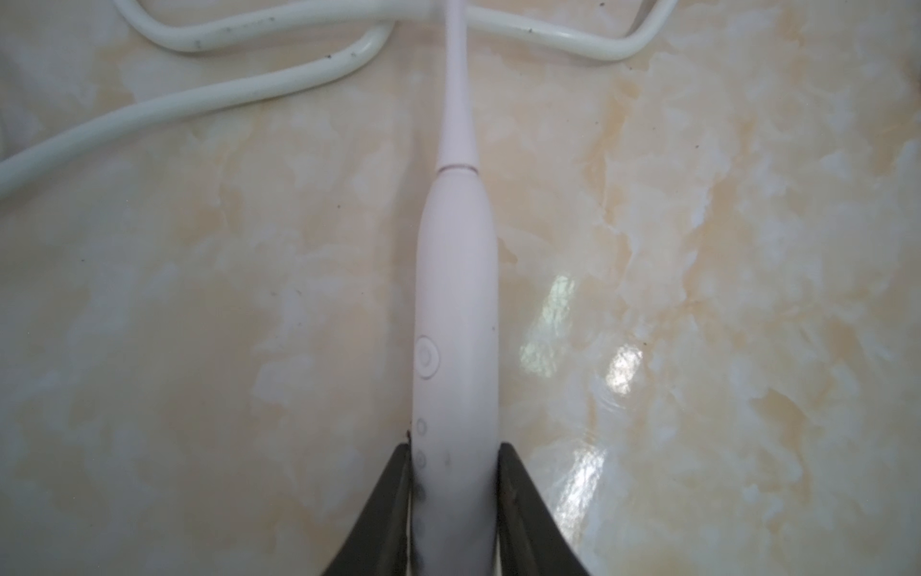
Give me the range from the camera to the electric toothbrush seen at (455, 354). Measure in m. ~0.078 meters.
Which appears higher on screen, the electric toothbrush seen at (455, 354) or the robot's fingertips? The electric toothbrush seen at (455, 354).
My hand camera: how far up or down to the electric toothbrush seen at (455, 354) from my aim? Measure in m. Up 0.038 meters.
